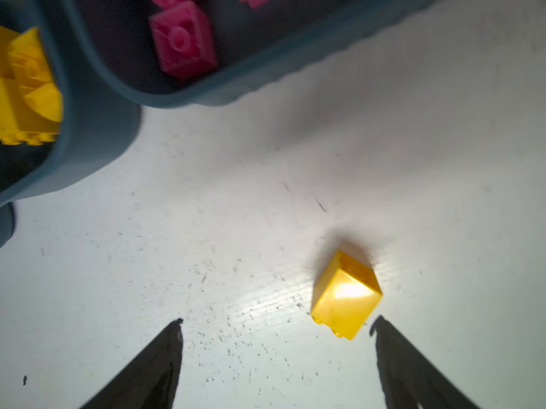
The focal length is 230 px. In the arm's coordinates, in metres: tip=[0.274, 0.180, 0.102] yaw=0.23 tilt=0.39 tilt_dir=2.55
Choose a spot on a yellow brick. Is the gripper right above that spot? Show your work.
Yellow brick: at (347, 294)
Spot straight below the gripper: (309, 247)
Offset right in the picture ≈ 0.029 m
Offset up in the picture ≈ -0.015 m
Picture right, in the arm's axes = (cos(yaw), sin(yaw)) = (cos(0.23), sin(0.23)) = (0.974, 0.228)
Picture up, in the arm's axes = (-sin(yaw), cos(yaw)) = (-0.228, 0.974)
Move = offset right × picture right + offset up × picture up = 0.029 × (0.974, 0.228) + (-0.015) × (-0.228, 0.974) = (0.032, -0.008) m
Goal = tip + move = (0.274, 0.180) + (0.032, -0.008) = (0.306, 0.172) m
Length of the move = √(0.032² + (-0.008)²) = 0.033 m
Lined up (within 0.02 m)? 0.033 ≥ 0.02, so no
